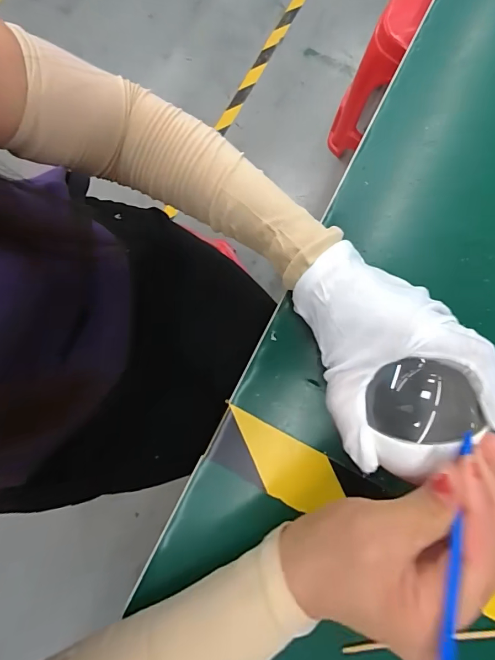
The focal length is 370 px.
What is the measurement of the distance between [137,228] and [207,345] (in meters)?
0.191

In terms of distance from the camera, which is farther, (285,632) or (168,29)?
(168,29)

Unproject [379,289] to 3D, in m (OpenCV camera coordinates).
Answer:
(0.085, -0.027, 0.223)

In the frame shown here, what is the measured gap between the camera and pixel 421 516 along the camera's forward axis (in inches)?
7.37

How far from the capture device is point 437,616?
0.174 meters

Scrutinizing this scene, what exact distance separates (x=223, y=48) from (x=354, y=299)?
53.50 inches

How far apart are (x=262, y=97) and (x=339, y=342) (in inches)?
45.13

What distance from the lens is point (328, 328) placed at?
9.15 inches

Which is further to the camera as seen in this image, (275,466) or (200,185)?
(275,466)

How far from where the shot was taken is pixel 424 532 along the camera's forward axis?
184 mm

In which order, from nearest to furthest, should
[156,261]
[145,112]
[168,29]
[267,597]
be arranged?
[267,597]
[145,112]
[156,261]
[168,29]

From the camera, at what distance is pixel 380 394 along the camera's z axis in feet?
0.905

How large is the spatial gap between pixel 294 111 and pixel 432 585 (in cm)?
121.2

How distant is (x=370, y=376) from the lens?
219 mm

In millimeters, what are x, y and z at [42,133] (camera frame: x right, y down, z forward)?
(-124, -124, 228)

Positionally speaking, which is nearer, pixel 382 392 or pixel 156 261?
pixel 382 392

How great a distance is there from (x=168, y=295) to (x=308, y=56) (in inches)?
41.52

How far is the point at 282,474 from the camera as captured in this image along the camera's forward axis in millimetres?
297

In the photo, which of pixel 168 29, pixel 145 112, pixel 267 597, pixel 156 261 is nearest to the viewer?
pixel 267 597

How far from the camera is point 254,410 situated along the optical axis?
11.39 inches

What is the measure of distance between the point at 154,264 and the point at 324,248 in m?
0.361

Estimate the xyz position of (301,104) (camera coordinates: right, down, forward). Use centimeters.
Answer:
(17.3, -73.8, 105.5)

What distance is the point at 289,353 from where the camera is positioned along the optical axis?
286 mm
